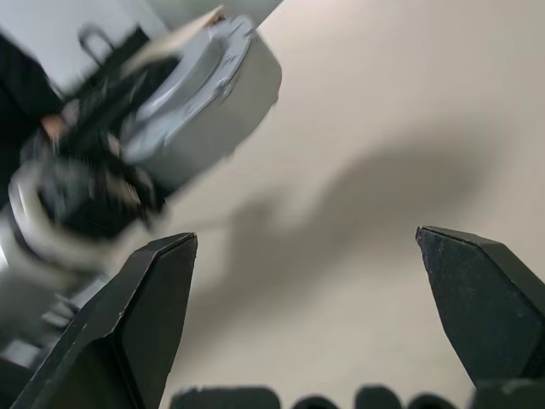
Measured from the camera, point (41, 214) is 0.171 meters away.
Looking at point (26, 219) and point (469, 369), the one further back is point (26, 219).
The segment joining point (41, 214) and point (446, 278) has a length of 0.184 meters.
